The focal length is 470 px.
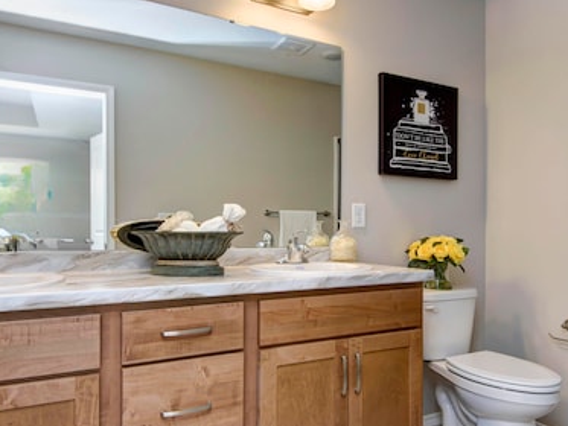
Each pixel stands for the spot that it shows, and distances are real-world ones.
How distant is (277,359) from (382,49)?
1622 millimetres

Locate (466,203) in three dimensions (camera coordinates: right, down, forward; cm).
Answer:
(102, -5, 255)

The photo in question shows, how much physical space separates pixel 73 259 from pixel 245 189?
707 millimetres

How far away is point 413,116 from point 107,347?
5.87 feet

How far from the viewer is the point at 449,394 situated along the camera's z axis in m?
2.10

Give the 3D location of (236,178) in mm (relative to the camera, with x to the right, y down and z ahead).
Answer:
(-190, -139, 2029)

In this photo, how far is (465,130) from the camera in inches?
101

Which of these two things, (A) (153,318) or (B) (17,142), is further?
(B) (17,142)

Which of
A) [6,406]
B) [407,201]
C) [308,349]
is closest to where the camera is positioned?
[6,406]

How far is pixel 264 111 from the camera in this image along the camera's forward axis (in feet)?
6.97

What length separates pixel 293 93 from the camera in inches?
85.5

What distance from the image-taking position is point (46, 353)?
1.17 metres

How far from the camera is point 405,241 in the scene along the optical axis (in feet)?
7.69

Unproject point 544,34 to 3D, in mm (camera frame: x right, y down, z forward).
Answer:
(1304, -891, 2320)

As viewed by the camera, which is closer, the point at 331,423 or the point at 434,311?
the point at 331,423

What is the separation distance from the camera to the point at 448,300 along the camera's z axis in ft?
6.81

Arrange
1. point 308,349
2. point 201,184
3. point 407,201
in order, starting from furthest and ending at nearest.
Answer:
1. point 407,201
2. point 201,184
3. point 308,349

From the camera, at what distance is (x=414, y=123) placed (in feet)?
7.77

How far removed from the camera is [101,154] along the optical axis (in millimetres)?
1817

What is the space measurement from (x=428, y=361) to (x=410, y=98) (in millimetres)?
1288

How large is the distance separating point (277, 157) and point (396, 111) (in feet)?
2.16

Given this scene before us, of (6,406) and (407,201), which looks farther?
(407,201)

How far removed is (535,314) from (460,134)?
1.03 meters
